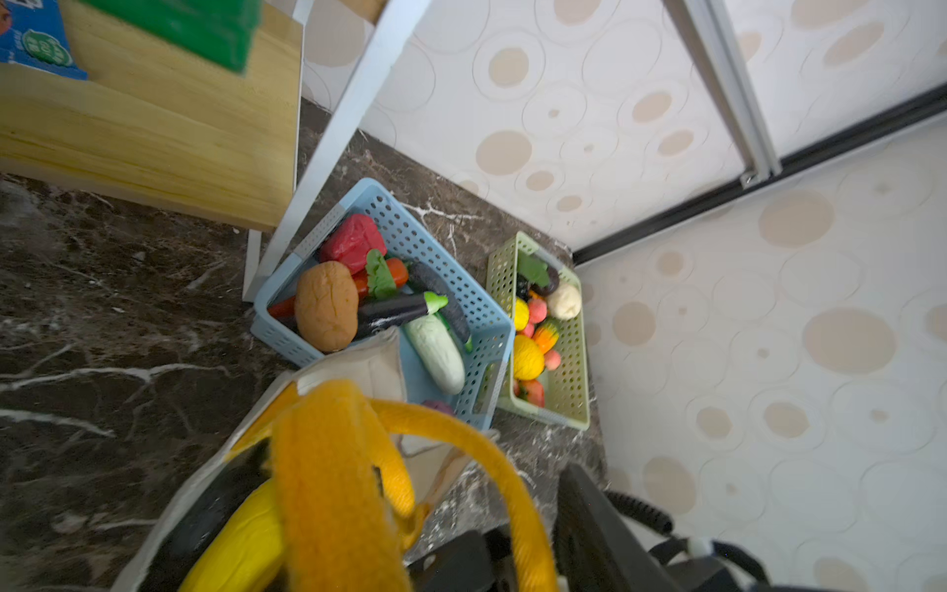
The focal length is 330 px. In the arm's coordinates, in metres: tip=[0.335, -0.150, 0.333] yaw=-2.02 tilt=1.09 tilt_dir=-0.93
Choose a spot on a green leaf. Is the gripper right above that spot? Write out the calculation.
Green leaf: at (382, 288)
Going straight down, the gripper lands at: (234, 473)
Gap right in the picture: about 0.107 m
Gap up in the picture: about 0.200 m
Picture right, in the arm's axes = (cos(yaw), sin(yaw)) = (cos(-2.02), sin(-2.02)) = (-0.434, -0.901)
Picture up, in the arm's axes = (-sin(yaw), cos(yaw)) = (0.901, -0.434)
Move = gap right * picture right + gap up * picture up = 0.107 * (-0.434, -0.901) + 0.200 * (0.901, -0.434) = (0.134, -0.183) m
New position = tip + move = (0.335, -0.150) + (0.134, -0.183) = (0.469, -0.333) m
Distance to move = sqrt(0.134^2 + (-0.183)^2) = 0.227 m
Lined up (within 0.02 m)? 0.227 >= 0.02, so no
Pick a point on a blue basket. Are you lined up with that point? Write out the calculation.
Blue basket: at (409, 241)
Going straight down, the gripper lands at: (234, 473)
Gap right in the picture: about 0.130 m
Gap up in the picture: about 0.270 m
Picture right, in the arm's axes = (cos(yaw), sin(yaw)) = (cos(-2.02), sin(-2.02)) = (-0.434, -0.901)
Picture up, in the arm's axes = (-sin(yaw), cos(yaw)) = (0.901, -0.434)
Move = gap right * picture right + gap up * picture up = 0.130 * (-0.434, -0.901) + 0.270 * (0.901, -0.434) = (0.187, -0.234) m
New position = tip + move = (0.335, -0.150) + (0.187, -0.234) = (0.522, -0.384) m
Distance to move = sqrt(0.187^2 + (-0.234)^2) = 0.300 m
Lined up (within 0.02 m)? 0.300 >= 0.02, so no
